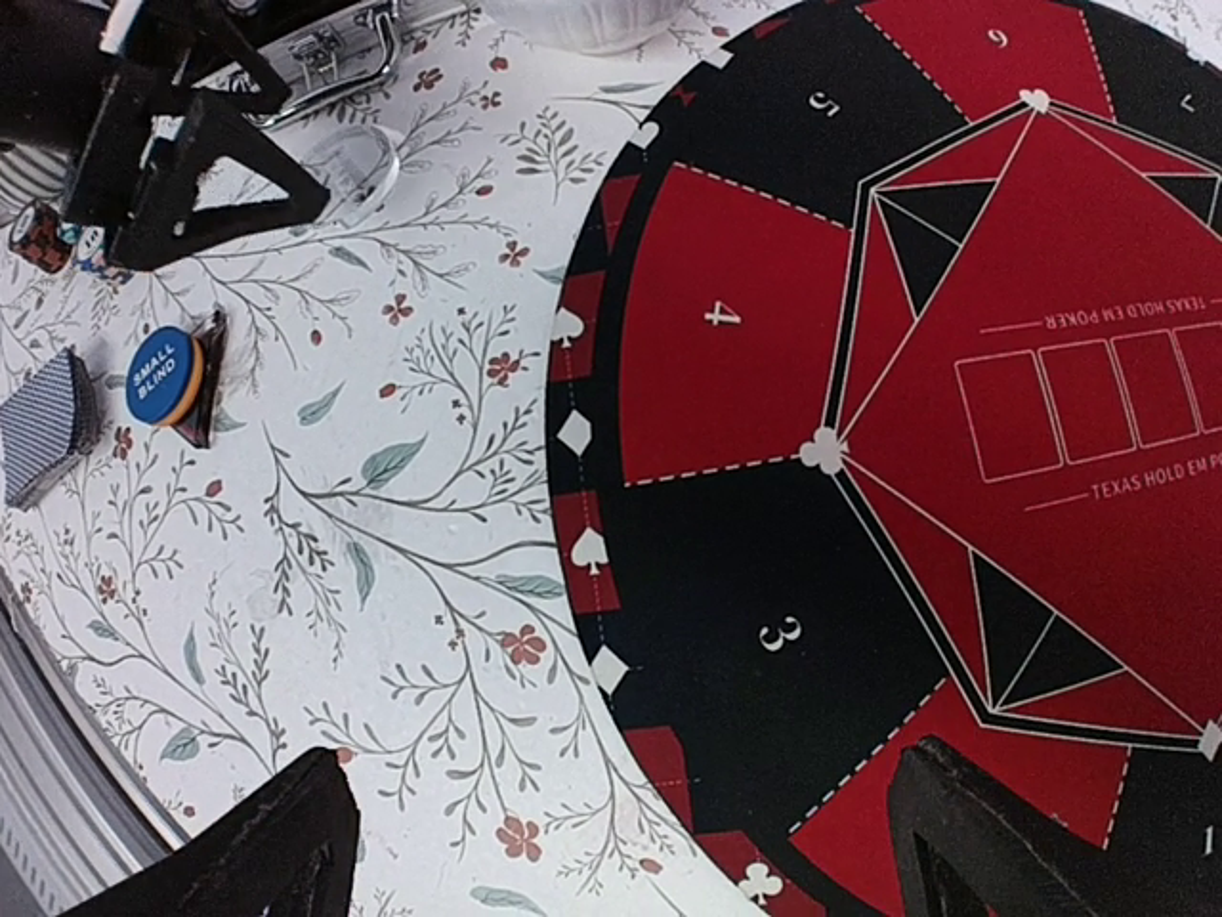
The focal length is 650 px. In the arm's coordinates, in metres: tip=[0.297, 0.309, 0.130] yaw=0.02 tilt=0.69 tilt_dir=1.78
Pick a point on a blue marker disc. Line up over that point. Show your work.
Blue marker disc: pixel (167, 367)
Going straight down, the gripper lands at: (678, 692)
Offset right in the image: about -0.230 m
Offset up in the image: about 0.135 m
Image right, in the arm's axes = (cos(yaw), sin(yaw)) = (cos(0.02), sin(0.02)) = (1.000, 0.020)
Image up, in the arm's axes = (-sin(yaw), cos(yaw)) = (-0.020, 1.000)
Move = offset right * image right + offset up * image up = -0.230 * (1.000, 0.020) + 0.135 * (-0.020, 1.000) = (-0.233, 0.130) m
Goal = tip + move = (0.297, 0.309) + (-0.233, 0.130) = (0.064, 0.439) m
Length of the move = sqrt((-0.233)^2 + 0.130^2) = 0.267 m
Already lined up (within 0.02 m)? 0.267 >= 0.02, so no
